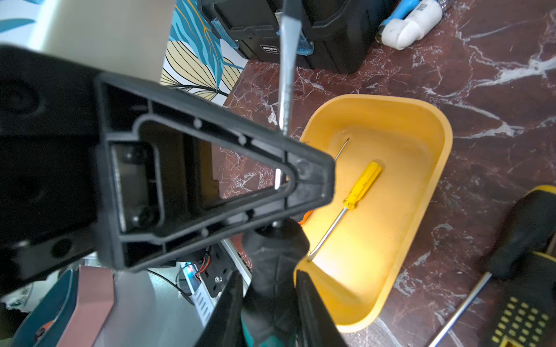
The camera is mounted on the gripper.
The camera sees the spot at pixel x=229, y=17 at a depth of 0.414 m.
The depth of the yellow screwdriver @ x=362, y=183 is 0.258 m.
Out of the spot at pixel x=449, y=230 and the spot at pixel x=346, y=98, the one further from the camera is the spot at pixel x=346, y=98.
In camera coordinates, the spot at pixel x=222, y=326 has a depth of 0.062 m.
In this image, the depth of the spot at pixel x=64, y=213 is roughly 0.063 m.
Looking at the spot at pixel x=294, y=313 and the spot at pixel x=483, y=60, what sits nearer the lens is the spot at pixel x=294, y=313.
